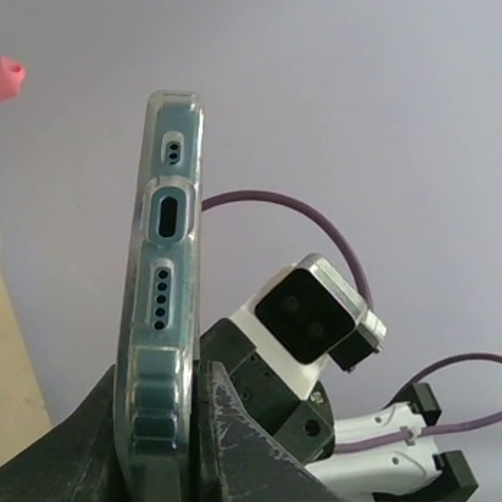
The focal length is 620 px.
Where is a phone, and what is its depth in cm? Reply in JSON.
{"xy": [156, 348], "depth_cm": 9.6}
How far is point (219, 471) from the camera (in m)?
0.081
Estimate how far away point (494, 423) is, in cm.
83.7
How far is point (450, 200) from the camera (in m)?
0.817
